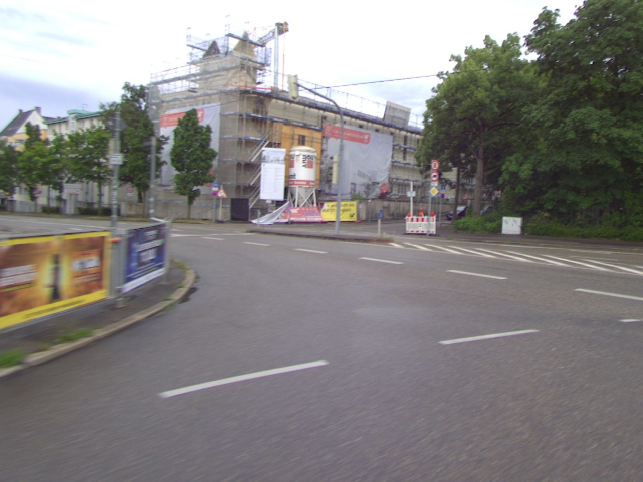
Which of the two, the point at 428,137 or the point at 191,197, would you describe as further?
the point at 191,197

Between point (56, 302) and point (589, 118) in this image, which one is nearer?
point (56, 302)

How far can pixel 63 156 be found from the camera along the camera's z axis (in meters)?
62.5

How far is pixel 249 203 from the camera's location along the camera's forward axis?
1630 inches

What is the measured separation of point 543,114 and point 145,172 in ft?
118

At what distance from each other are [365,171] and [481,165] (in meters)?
25.2

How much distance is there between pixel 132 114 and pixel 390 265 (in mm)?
51769

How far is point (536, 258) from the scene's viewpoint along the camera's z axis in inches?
548

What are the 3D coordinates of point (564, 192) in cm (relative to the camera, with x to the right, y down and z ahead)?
(1392, -268, 2774)

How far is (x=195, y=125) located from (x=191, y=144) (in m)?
1.59

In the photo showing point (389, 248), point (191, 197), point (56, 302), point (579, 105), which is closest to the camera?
point (56, 302)

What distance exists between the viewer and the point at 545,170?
27.8 meters

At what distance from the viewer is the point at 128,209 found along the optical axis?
5979 centimetres

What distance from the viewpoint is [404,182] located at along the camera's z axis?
6412 centimetres

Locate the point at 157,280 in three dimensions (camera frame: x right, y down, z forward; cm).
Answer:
(-291, 68, 911)

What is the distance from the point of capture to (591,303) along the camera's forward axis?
24.7 feet

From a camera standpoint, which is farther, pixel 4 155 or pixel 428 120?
pixel 4 155

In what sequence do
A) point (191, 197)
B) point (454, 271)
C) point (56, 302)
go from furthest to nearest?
point (191, 197) > point (454, 271) > point (56, 302)

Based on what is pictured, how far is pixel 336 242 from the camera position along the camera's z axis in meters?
18.5

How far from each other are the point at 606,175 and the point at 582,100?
13.6 ft

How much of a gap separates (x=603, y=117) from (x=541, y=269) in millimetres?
17008

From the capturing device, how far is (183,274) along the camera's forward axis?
991 cm

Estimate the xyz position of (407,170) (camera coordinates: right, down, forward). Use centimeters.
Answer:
(1127, -886, 6442)
